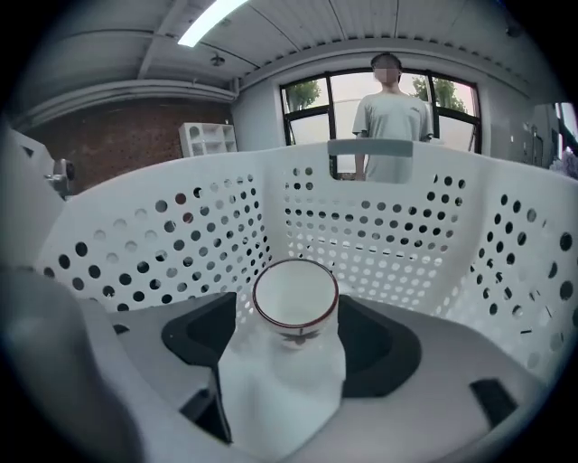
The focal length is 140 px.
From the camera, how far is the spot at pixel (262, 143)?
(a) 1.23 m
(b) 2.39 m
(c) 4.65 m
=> b
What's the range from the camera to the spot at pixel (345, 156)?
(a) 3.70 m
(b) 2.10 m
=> b
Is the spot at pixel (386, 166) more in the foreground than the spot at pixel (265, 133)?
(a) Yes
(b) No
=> a
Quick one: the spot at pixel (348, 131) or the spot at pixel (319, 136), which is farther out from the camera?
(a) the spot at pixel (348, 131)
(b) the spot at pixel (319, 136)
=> b
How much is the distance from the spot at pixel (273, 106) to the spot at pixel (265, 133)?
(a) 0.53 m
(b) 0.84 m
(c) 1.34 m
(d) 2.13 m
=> a
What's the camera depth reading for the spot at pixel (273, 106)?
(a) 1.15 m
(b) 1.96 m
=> b
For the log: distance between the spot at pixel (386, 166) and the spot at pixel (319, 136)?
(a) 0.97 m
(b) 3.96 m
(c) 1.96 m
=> c
